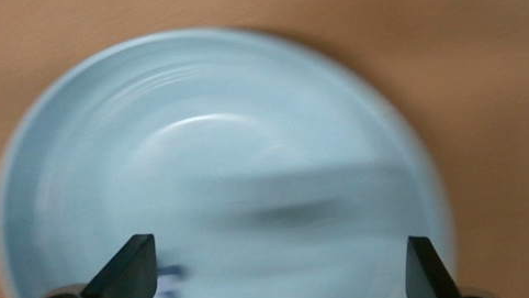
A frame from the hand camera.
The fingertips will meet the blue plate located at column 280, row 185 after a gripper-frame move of 0 centimetres to the left, 2 centimetres up and 3 centimetres forward.
